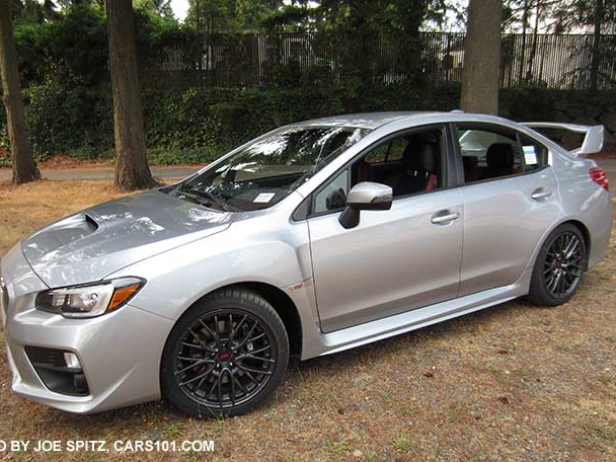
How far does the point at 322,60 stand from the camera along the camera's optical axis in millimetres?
17251

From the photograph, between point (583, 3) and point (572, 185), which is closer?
point (572, 185)

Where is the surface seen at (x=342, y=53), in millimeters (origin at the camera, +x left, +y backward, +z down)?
(-1108, -17189, -5657)

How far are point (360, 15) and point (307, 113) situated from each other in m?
3.28

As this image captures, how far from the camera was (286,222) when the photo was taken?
307 cm

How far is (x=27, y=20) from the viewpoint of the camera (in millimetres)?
18562

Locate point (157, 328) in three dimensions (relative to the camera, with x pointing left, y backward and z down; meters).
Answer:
(0.74, -2.62, 0.48)

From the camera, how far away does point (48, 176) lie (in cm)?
1331

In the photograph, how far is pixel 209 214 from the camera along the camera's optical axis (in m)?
3.22

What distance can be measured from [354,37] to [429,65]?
2.56 m

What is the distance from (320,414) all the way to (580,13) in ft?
61.0

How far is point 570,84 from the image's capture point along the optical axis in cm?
1859

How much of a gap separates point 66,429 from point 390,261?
2.05 meters

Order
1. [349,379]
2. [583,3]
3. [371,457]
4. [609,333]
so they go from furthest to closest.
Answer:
[583,3] → [609,333] → [349,379] → [371,457]

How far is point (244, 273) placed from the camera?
2.83 m

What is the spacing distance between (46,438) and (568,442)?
264 centimetres

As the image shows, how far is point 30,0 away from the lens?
58.5 ft

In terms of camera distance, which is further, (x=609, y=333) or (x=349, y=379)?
(x=609, y=333)

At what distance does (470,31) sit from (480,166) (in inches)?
177

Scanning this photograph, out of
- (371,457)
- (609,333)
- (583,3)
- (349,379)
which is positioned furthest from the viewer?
(583,3)

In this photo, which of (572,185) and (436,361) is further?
(572,185)

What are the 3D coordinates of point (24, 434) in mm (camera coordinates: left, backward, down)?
(1474, -2771, 1057)

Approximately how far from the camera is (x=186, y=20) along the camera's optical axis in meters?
17.9
